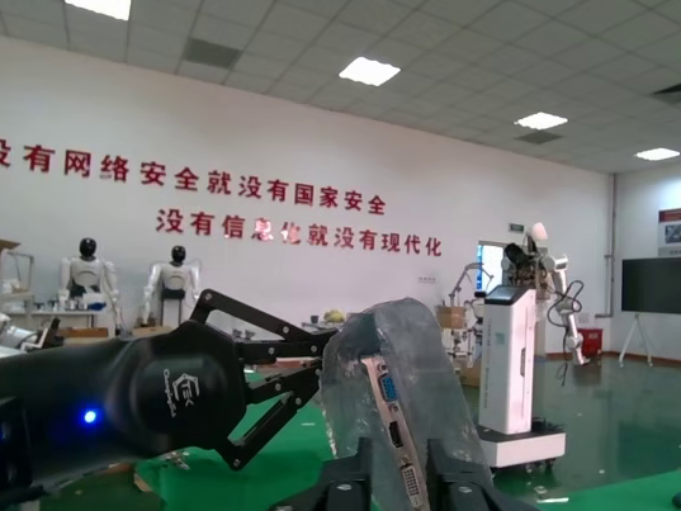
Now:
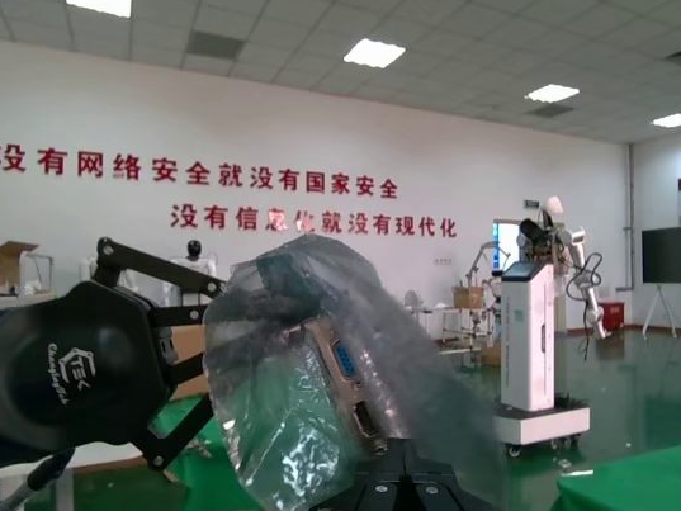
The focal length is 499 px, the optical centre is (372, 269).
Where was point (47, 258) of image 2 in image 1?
[28, 256]
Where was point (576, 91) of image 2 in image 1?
[564, 120]
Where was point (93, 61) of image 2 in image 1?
[87, 61]
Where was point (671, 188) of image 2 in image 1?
[652, 219]
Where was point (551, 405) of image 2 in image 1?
[527, 428]
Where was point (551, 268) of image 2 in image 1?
[533, 293]
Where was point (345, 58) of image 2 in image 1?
[340, 75]
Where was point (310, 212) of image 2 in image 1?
[296, 223]
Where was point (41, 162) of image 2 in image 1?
[27, 159]
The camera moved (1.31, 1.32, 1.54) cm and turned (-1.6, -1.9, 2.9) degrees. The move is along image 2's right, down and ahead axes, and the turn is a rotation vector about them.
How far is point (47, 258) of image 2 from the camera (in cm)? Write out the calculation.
Match in image 1: (28, 256)
Lens distortion: small
Without the rotation = (28, 256) rotated by (1.6, 1.9, -2.9) degrees = (51, 259)
Shift in x = 51 - 47 = 4 px, too small to triangulate
Depth by eye: about 486.0 cm
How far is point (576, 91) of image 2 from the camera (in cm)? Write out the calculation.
Match in image 1: (564, 120)
Lens distortion: small
Without the rotation = (564, 120) rotated by (1.6, 1.9, -2.9) degrees = (577, 92)
Shift in x = 577 - 576 = 1 px, too small to triangulate
Depth by eye: about 635.4 cm
